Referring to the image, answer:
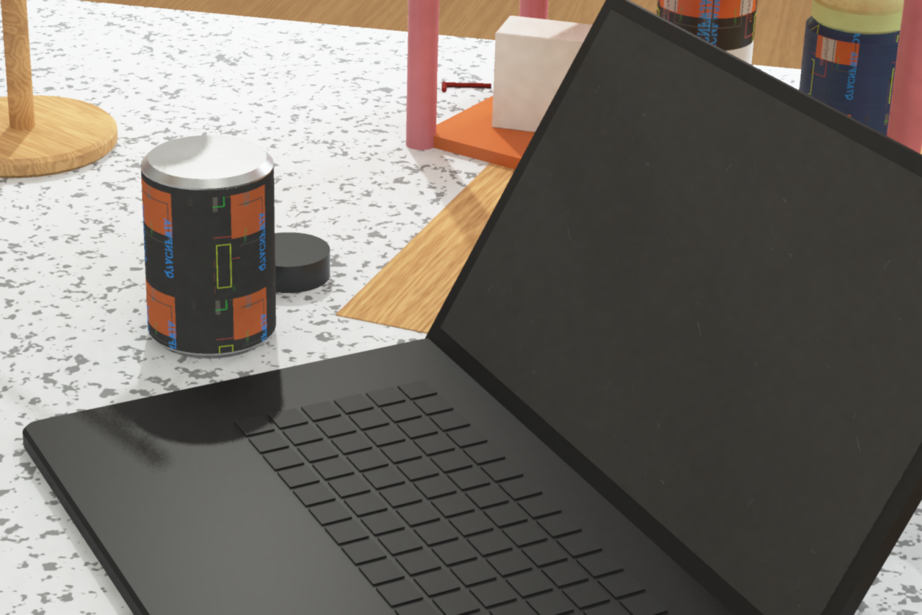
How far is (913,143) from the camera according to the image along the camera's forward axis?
1.243 meters

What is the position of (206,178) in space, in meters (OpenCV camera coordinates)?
(-0.139, -0.070, 1.110)

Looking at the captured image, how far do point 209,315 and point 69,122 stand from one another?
36.1cm

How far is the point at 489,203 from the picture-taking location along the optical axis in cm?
136.8

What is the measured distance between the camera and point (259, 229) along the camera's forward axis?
1.135m

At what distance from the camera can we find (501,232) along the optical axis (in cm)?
113.7

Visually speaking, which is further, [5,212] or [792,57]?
[792,57]

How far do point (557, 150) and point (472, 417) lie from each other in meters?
0.157

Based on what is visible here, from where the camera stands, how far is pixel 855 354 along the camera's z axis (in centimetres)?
91.1

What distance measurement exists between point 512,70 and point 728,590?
0.605 m

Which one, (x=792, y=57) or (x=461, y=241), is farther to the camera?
(x=792, y=57)

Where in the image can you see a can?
(209,245)

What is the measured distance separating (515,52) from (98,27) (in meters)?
0.416

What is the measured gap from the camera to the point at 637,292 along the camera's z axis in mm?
1035

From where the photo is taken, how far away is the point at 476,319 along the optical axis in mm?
1131

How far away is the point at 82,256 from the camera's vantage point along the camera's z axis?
127.7 cm

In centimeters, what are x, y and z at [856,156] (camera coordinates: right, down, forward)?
(18.3, -7.0, 94.6)

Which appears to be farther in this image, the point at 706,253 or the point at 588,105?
the point at 588,105

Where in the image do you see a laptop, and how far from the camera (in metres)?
(571, 385), 1.052 metres
